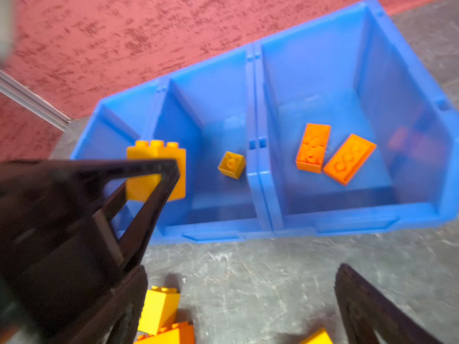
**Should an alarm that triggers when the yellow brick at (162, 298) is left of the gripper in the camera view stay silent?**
no

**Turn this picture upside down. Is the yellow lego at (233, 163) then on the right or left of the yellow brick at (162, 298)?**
left

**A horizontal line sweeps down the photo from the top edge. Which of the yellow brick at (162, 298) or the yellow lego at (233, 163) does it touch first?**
the yellow lego

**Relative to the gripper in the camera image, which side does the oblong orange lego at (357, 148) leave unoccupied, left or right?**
left

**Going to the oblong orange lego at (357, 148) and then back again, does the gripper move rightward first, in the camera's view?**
yes

